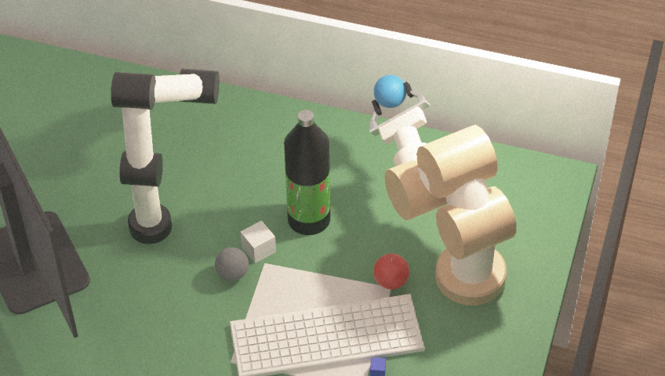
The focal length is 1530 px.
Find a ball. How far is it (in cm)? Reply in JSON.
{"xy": [390, 91], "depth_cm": 303.4}
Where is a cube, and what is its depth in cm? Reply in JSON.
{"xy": [258, 241], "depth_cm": 303.7}
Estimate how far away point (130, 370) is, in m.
2.90
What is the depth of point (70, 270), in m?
3.04
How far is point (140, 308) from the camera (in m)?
3.00
